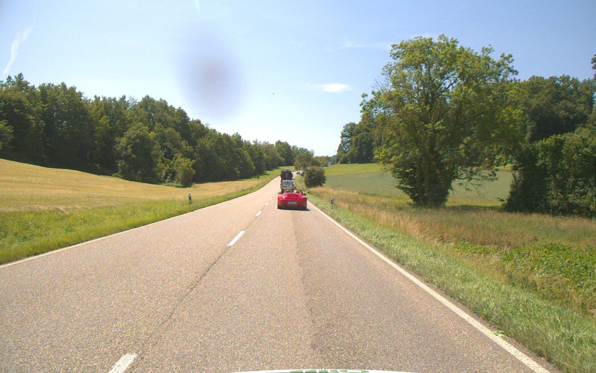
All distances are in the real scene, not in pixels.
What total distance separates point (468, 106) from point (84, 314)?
189 ft

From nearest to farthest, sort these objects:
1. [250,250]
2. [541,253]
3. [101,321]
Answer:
1. [101,321]
2. [250,250]
3. [541,253]

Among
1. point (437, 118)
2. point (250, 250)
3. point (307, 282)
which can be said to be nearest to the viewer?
point (307, 282)

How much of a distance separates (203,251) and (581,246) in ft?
85.2

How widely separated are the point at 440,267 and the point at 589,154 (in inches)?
1969

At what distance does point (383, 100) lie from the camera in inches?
2319

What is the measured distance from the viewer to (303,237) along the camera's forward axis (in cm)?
1492

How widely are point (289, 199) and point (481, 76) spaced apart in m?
40.6

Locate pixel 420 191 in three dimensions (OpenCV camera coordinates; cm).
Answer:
(1458, 94, 6234)

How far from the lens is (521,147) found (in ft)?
192

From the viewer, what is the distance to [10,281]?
7.59 metres

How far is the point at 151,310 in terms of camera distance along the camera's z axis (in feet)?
19.8

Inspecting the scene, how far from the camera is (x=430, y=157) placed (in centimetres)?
5887

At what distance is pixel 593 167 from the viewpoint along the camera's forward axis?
5181 centimetres

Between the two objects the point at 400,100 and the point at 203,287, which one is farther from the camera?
the point at 400,100

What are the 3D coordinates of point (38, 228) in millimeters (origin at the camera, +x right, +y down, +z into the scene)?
(-7736, 1248, 14676)

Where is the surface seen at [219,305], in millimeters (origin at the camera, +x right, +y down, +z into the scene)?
(-1068, 1487, 6399)

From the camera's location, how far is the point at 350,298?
684cm

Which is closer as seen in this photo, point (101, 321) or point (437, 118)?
point (101, 321)

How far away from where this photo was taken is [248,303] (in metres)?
6.43

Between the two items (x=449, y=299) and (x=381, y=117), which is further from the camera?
(x=381, y=117)

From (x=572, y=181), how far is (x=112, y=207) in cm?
4763

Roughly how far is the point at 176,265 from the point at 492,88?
6010cm
